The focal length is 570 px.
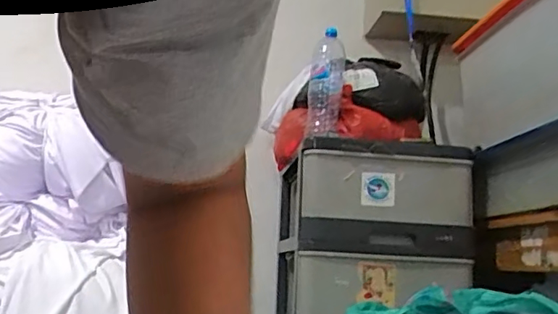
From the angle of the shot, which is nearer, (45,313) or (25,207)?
(45,313)

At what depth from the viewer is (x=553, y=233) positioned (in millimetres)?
1150

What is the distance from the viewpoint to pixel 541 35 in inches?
48.53

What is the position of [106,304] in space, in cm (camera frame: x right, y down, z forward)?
(-36.3, 31.3, 120.0)

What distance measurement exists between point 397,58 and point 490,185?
476mm

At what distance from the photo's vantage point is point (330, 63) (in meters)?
1.460

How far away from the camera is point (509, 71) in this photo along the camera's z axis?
4.435ft

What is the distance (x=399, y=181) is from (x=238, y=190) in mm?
929

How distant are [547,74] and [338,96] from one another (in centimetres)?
50.8

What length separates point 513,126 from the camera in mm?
1308

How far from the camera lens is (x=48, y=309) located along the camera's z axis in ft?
3.848

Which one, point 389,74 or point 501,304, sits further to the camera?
point 389,74

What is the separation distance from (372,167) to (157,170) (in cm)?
101.3

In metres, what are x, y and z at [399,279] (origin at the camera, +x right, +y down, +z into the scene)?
(0.257, 0.262, 1.211)

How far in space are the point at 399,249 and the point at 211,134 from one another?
3.256 ft

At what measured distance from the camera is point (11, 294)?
3.840ft

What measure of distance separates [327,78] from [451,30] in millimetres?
571

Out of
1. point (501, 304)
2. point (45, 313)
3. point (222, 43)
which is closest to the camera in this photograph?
point (222, 43)

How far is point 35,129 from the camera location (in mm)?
1362

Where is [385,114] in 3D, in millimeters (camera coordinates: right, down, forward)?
(273, -108, 1451)

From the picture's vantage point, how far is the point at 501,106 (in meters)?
1.371

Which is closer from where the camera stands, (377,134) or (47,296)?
(47,296)

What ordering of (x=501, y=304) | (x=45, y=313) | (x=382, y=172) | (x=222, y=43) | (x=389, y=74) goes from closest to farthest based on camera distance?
(x=222, y=43), (x=501, y=304), (x=45, y=313), (x=382, y=172), (x=389, y=74)
